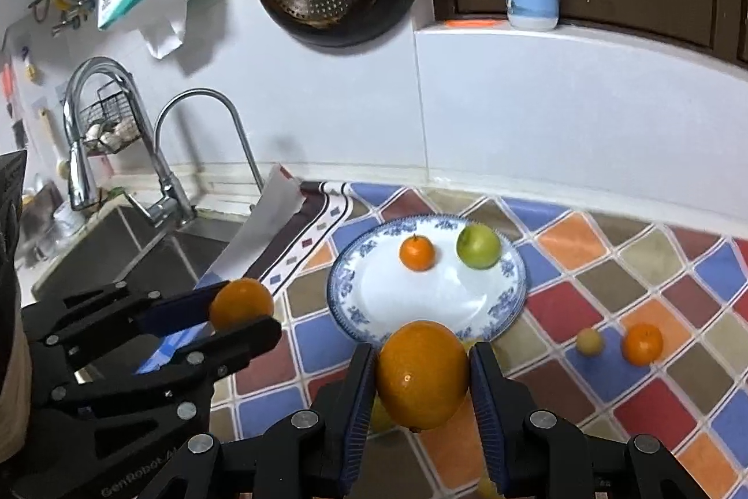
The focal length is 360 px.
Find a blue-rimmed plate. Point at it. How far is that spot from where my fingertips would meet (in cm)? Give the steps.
Where the fingertips would meet: pixel (425, 354), depth: about 12.9 cm
Blue-rimmed plate: pixel (374, 295), depth: about 38.6 cm
Ahead = object depth - fingertip depth = 38.6 - 12.9 = 25.7 cm
Right of the fingertips: about -5.4 cm
Down from the fingertips: about 0.7 cm
Distance = sqrt(ahead^2 + right^2 + down^2) = sqrt(25.7^2 + (-5.4)^2 + 0.7^2) = 26.3 cm
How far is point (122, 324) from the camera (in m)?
0.12
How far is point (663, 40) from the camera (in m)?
0.30
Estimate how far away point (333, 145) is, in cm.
49.6
